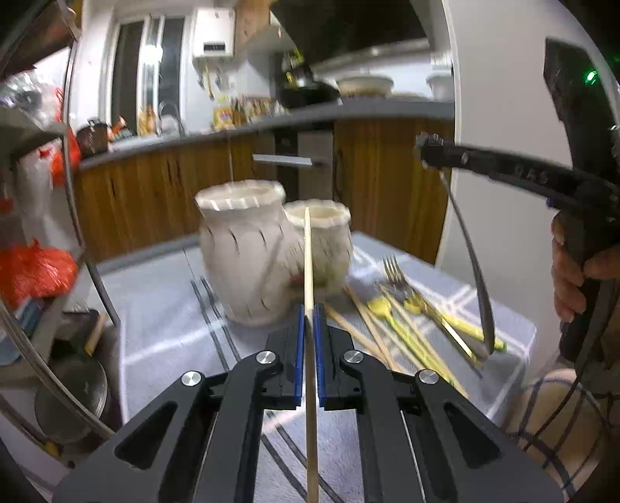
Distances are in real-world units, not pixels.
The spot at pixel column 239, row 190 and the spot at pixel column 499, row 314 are 0.354 m apart.
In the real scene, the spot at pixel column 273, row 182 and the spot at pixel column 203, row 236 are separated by 0.930 m, point to point.
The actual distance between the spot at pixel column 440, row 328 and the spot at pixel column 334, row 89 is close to 1.193 m.
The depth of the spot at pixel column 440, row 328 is 0.225 m.
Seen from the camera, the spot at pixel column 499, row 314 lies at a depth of 0.228 m.
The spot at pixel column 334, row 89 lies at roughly 0.993 m from the camera.
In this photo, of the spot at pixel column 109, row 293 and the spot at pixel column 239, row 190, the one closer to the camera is the spot at pixel column 239, row 190.
